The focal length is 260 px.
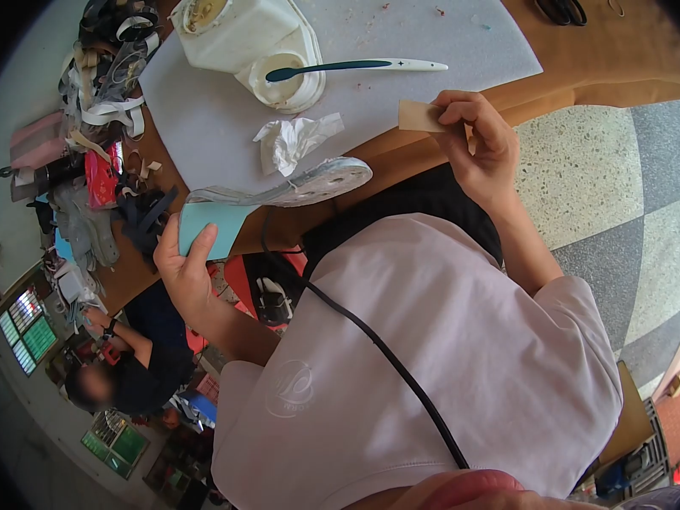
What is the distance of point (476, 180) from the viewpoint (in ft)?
0.615

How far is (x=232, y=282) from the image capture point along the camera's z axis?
0.754 metres

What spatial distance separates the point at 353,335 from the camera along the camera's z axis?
0.609 feet

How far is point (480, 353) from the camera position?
0.486 feet

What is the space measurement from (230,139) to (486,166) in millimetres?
302

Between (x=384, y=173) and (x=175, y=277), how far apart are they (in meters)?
0.298

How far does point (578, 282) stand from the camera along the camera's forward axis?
0.184 meters

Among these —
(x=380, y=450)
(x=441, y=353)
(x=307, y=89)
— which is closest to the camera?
(x=380, y=450)

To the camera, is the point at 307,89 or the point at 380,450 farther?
the point at 307,89

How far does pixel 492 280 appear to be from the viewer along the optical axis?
18.6cm

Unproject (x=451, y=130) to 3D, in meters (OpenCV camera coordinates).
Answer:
(0.094, -0.108, 0.192)

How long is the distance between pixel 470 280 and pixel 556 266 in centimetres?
20.9

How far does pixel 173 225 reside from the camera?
0.644 ft

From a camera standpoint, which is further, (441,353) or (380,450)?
(441,353)

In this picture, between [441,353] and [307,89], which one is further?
[307,89]

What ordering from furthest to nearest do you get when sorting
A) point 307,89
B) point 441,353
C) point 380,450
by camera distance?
point 307,89 > point 441,353 > point 380,450

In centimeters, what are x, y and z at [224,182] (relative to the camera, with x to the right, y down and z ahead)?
(-15.6, -9.9, 32.1)

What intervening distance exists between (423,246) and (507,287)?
82 mm

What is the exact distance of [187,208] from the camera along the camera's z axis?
18.6 centimetres

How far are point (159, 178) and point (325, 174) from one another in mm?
418

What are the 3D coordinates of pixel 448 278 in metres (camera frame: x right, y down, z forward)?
(0.082, 0.018, 0.188)

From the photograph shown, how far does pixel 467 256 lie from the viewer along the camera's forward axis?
0.202 m

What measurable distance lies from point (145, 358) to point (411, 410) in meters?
1.120
